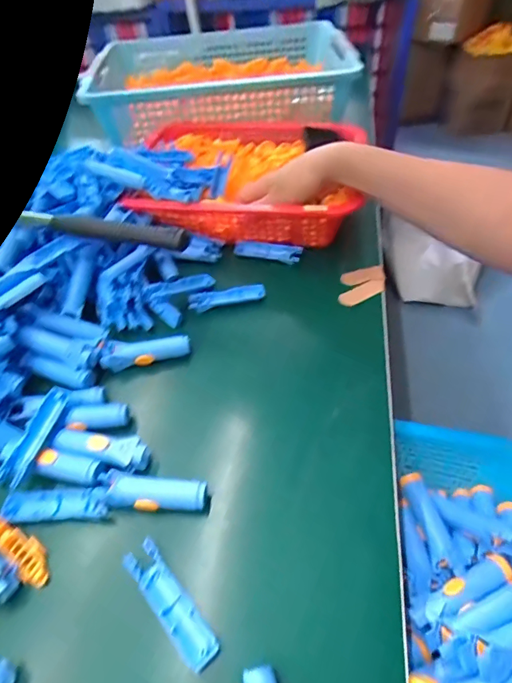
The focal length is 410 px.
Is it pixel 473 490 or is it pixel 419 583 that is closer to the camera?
pixel 419 583

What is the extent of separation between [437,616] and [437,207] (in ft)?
1.057

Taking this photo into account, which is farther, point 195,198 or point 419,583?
point 195,198

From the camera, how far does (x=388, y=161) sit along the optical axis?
38.1 centimetres

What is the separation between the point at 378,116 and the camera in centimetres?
142.3

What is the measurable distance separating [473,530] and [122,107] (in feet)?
2.059

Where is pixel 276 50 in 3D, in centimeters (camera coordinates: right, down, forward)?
(3.6, -49.7, 70.5)

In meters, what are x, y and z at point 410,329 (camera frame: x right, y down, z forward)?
(0.466, -0.035, 1.241)

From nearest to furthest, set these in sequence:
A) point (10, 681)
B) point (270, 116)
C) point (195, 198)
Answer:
point (10, 681) → point (195, 198) → point (270, 116)

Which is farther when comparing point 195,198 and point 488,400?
point 488,400

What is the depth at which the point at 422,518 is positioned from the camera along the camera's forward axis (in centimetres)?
33.9

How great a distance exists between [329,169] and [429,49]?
204.2 centimetres

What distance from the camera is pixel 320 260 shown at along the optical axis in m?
0.485

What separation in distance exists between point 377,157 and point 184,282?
0.731 ft

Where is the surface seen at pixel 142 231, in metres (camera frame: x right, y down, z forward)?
(-0.100, -0.098, 0.366)

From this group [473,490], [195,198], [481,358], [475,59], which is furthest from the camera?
[475,59]

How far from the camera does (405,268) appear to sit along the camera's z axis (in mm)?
1341

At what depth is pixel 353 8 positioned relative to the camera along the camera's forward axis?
101.9 cm

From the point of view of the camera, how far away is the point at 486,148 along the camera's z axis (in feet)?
7.308

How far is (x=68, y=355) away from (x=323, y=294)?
25.6cm

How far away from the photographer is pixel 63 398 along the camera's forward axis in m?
0.334

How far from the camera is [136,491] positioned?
0.286 meters

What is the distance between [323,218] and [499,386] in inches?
40.65
